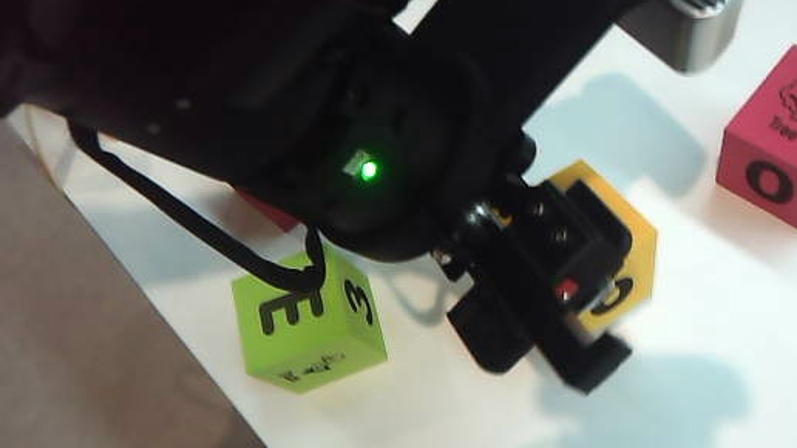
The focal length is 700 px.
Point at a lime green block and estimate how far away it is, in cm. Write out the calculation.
Position in the image: (306, 340)
Endpoints: (243, 346), (373, 297)
Size in the image = √((373 − 243)² + (346 − 297)²) = 139 px
Actual size ≈ 6.9 cm
Distance = focal length × actual size ÷ size in the image = 700 × 6.9 ÷ 139 = 34.7 cm
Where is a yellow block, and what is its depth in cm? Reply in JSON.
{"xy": [635, 278], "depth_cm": 28.1}
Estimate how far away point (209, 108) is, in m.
0.13
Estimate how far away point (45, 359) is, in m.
1.37
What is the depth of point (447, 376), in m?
0.35
